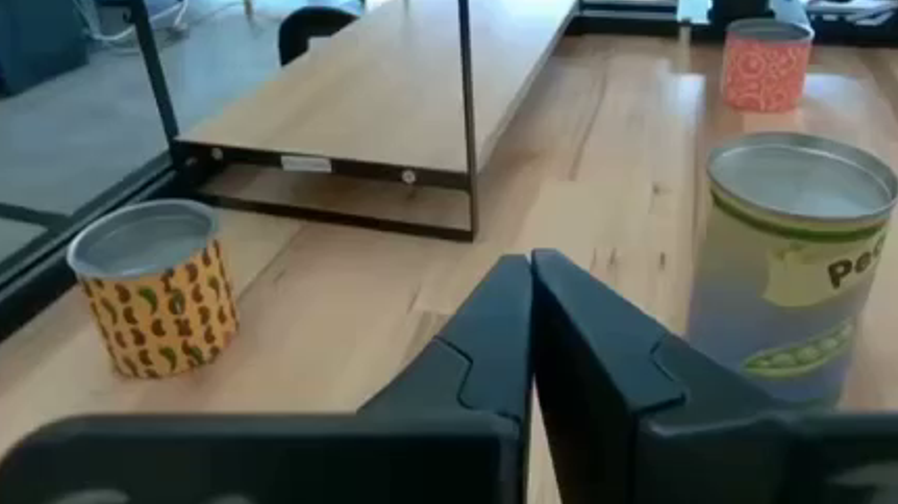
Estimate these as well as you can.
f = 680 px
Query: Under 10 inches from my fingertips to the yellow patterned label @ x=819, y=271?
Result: Yes
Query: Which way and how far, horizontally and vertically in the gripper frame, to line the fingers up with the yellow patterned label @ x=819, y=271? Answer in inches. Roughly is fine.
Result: Right 4 inches, down 2 inches
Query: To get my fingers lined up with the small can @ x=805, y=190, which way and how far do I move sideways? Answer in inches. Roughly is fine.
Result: Right 4 inches
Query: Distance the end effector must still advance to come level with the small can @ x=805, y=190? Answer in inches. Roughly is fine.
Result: 5 inches
